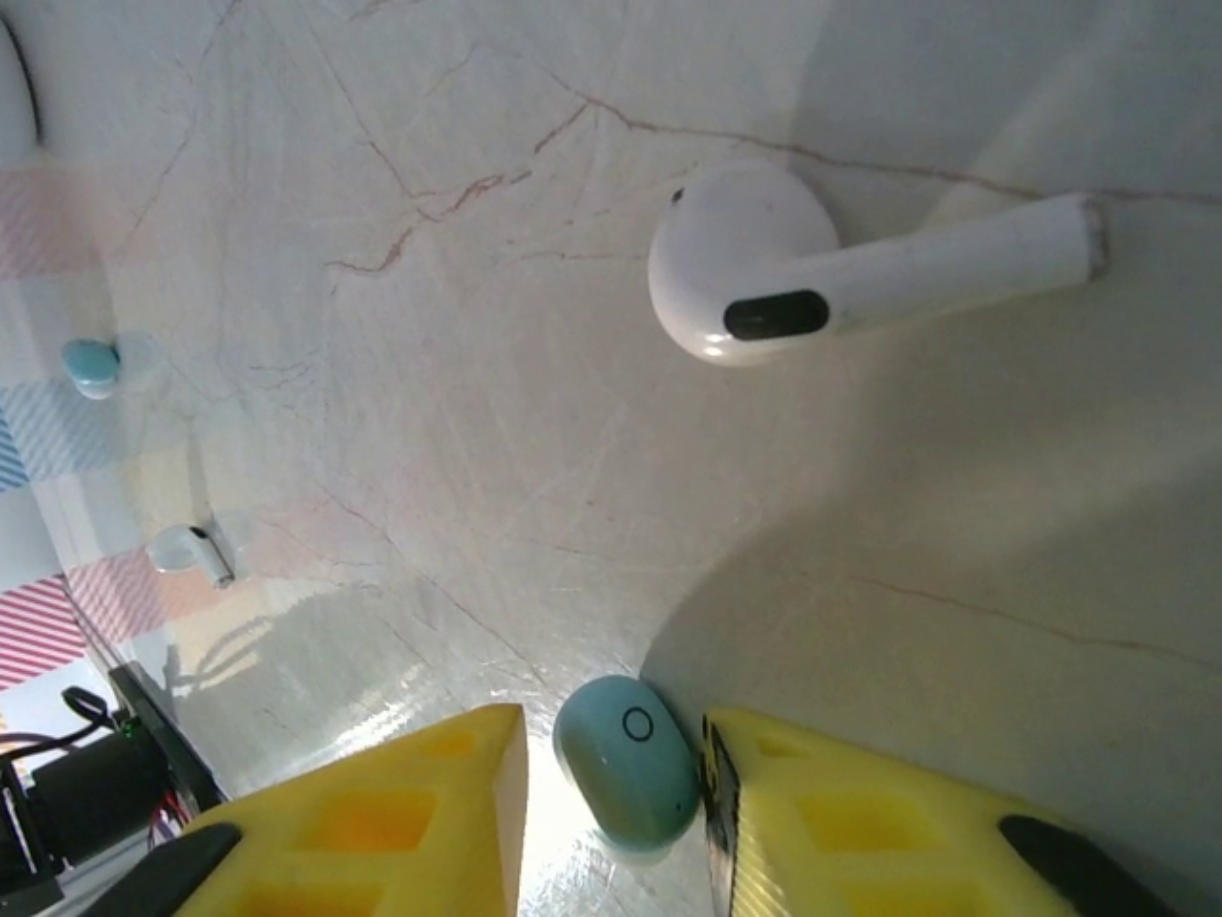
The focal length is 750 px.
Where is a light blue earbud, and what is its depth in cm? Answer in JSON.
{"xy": [621, 749], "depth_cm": 9.0}
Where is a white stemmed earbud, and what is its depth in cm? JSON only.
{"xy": [184, 545], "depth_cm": 23.9}
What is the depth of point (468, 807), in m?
0.066
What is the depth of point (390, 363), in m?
0.122
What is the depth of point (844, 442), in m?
0.067
